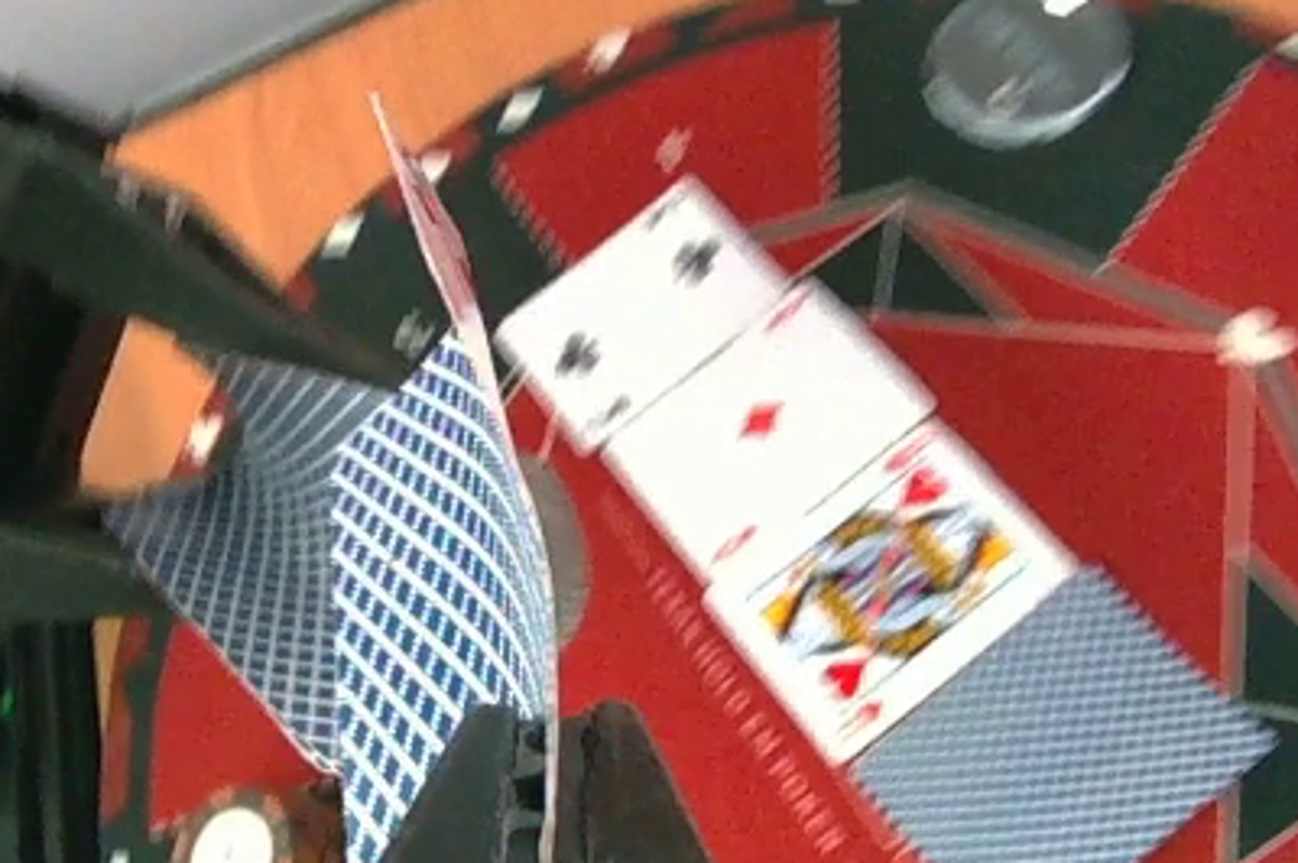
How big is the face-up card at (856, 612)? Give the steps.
Actual size ~ 8.7 cm
Endpoints: (771, 681), (1008, 490)
Apparent size = sqrt((1008 - 771)**2 + (681 - 490)**2) = 304 px
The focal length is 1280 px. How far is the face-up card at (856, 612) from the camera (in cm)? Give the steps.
Depth = focal length * actual size / apparent size = 1280 * 8.7 / 304 = 36.6 cm
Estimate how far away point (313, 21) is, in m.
0.634
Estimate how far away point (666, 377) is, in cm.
41.9
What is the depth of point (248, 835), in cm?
36.7
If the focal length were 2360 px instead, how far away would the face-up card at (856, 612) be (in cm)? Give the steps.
Depth = focal length * actual size / apparent size = 2360 * 8.7 / 304 = 67.5 cm
